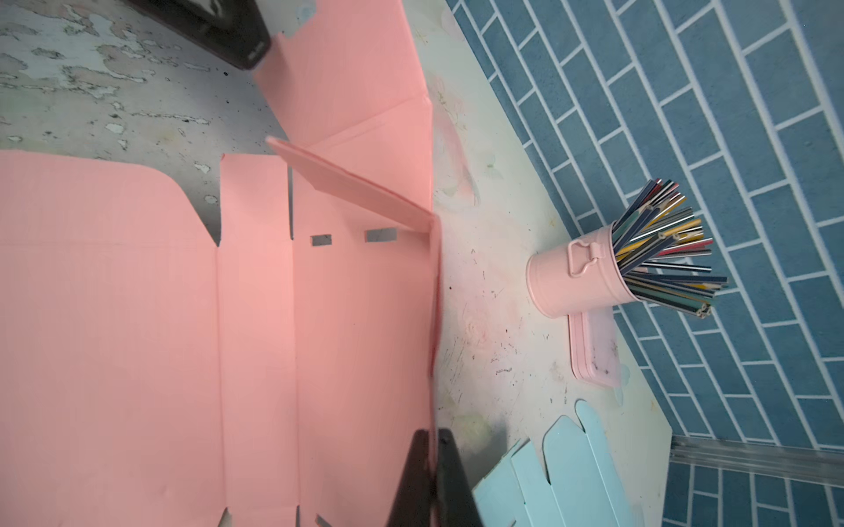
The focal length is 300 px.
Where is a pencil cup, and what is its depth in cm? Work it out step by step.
Pixel: (576, 282)
Edge pixels: (530, 295), (616, 265)
Span in the image = √((616 − 530)² + (295 − 265)²) = 91 px
Actual span ≈ 11.2 cm
Depth = focal length × actual span ÷ span in the image = 300 × 11.2 ÷ 91 = 36.9 cm
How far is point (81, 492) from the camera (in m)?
0.120
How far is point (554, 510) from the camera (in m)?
0.337
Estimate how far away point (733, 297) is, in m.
0.452
